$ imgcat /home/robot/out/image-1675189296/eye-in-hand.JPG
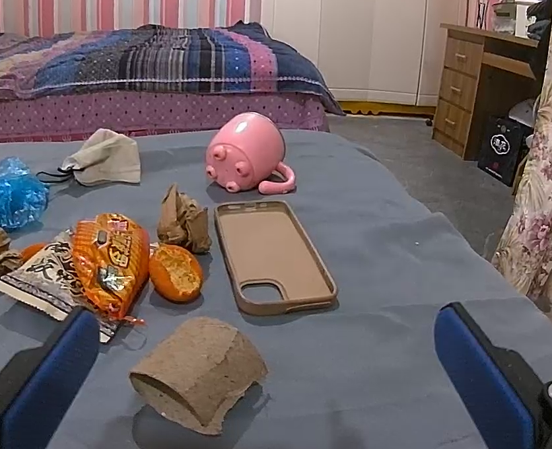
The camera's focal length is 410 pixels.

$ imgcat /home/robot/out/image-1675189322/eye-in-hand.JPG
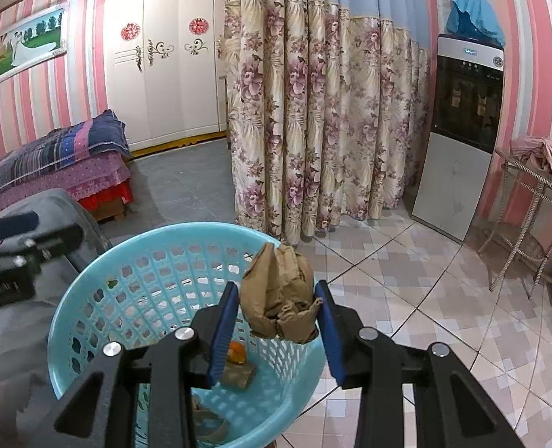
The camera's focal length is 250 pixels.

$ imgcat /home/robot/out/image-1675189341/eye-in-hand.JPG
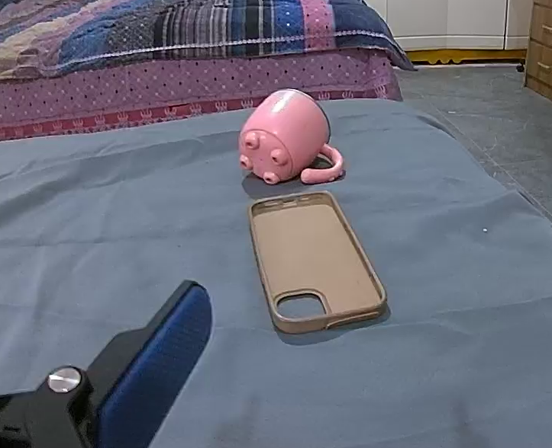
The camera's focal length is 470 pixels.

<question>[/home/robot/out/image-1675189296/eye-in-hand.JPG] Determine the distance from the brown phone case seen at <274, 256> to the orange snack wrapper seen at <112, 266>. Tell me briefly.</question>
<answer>About 133 millimetres.</answer>
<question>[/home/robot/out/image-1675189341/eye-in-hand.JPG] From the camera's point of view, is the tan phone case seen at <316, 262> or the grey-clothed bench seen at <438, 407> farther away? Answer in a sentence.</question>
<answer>The tan phone case is more distant.</answer>
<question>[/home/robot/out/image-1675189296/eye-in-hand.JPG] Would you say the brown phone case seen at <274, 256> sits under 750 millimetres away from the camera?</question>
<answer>yes</answer>
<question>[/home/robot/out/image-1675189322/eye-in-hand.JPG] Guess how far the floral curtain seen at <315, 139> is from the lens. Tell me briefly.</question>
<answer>Maybe 800 millimetres.</answer>
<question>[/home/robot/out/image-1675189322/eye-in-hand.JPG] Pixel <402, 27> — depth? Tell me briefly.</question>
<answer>Roughly 699 millimetres from the viewpoint.</answer>
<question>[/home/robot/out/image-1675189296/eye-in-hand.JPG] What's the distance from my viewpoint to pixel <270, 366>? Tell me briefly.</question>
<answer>240 millimetres, roughly.</answer>
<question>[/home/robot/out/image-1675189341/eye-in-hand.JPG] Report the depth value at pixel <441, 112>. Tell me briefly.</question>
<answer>1913 millimetres or so.</answer>
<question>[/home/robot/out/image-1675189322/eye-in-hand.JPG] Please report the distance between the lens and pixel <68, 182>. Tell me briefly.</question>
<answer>Around 922 millimetres.</answer>
